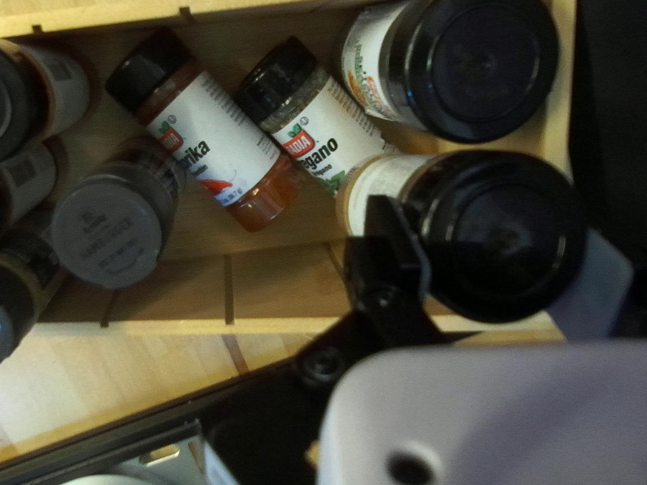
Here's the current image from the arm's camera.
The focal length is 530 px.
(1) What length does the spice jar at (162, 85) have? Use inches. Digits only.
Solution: 4.2
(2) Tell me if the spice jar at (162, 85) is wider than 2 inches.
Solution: No
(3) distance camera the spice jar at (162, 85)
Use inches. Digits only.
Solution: 9.9
